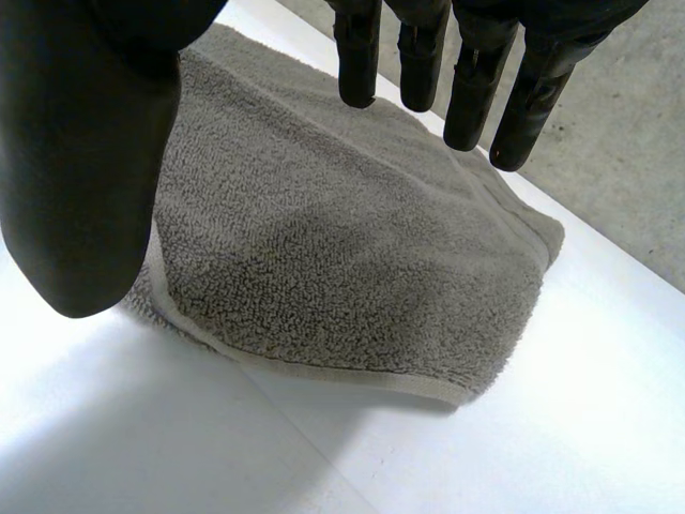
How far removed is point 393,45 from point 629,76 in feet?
1.029

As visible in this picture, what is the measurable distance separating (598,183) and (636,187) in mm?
41

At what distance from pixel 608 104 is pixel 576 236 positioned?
17.0 centimetres

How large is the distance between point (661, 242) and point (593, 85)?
21.6 cm

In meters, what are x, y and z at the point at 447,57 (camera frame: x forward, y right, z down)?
(0.593, 0.154, -0.277)

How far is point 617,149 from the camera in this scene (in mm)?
523

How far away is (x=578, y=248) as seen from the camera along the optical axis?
1.542 feet

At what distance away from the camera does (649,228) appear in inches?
20.89

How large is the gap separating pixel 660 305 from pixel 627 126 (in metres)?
0.219

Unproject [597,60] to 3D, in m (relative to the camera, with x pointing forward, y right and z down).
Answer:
(0.506, 0.314, -0.234)

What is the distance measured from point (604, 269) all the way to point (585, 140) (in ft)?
0.595

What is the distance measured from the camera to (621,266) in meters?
0.495

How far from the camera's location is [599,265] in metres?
0.462

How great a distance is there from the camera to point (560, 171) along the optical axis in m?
0.564

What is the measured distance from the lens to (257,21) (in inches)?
22.01

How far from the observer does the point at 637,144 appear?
1.675 feet

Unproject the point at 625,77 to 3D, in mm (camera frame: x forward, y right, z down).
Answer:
(497, 341, -209)

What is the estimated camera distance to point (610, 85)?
506 millimetres
